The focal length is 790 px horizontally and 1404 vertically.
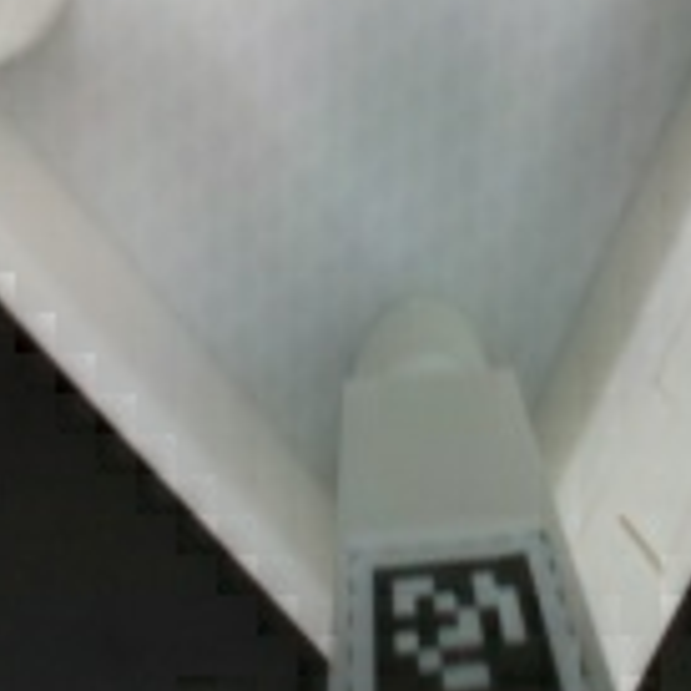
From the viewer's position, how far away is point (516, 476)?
3.87 inches

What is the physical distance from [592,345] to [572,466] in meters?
0.016

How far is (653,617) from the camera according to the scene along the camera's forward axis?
0.150 m

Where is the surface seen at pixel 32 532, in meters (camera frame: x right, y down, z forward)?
(-0.069, 0.023, 0.185)

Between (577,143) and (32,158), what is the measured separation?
0.361 ft

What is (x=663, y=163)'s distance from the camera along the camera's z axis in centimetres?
15.4

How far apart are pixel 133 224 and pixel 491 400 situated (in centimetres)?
8.9

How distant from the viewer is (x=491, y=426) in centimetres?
10.6

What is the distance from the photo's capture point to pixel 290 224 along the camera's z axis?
168mm

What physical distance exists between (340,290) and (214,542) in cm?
4.5

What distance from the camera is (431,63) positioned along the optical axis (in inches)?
6.36

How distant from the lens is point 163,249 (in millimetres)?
170

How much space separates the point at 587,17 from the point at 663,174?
0.024 m

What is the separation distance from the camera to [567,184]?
0.538 feet

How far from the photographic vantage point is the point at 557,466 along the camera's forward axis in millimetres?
150

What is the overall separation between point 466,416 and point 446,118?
6.3 cm

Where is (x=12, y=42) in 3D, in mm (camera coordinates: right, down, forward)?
(-59, -30, 150)

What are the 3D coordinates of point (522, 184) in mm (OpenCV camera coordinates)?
(37, -19, 164)
